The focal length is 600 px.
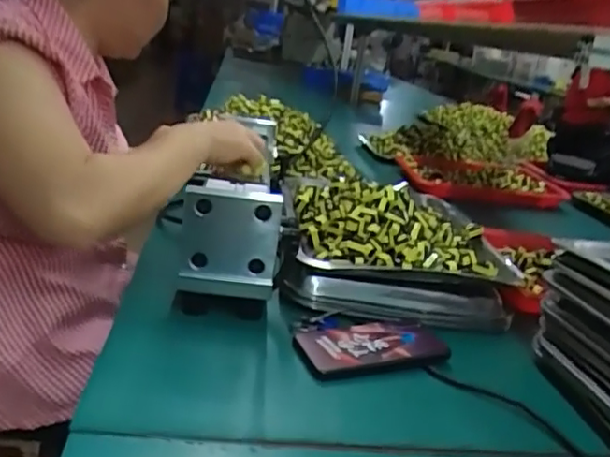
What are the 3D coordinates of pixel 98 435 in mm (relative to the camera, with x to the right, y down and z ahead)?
(-157, 158, 458)

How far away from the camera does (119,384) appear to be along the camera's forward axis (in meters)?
0.539

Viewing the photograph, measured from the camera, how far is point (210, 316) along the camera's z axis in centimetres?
65.5

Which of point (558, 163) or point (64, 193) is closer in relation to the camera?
point (64, 193)

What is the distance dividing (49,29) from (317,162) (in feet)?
2.106

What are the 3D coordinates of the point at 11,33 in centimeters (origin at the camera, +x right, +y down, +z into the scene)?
(-31.7, -21.1, 65.1)

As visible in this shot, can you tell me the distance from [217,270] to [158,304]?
80mm

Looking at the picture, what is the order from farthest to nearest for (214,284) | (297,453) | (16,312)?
(16,312), (214,284), (297,453)

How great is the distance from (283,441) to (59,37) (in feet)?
1.883

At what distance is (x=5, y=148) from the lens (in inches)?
25.82

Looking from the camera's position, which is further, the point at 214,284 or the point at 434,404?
the point at 214,284

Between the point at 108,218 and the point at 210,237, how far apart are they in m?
0.116

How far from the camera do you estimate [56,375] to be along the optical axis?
2.585 ft

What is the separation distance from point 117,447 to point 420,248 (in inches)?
16.89

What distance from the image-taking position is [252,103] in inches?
65.80

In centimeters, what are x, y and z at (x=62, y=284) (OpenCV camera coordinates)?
(-32.9, 7.5, 81.6)

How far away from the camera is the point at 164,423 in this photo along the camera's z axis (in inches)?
19.19

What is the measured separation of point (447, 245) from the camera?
2.633ft

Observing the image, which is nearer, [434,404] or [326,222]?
[434,404]

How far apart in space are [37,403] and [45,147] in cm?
35.4

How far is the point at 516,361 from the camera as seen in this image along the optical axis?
0.676m

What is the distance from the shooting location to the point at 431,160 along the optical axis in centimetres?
154.4

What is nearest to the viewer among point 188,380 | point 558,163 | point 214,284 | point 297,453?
point 297,453
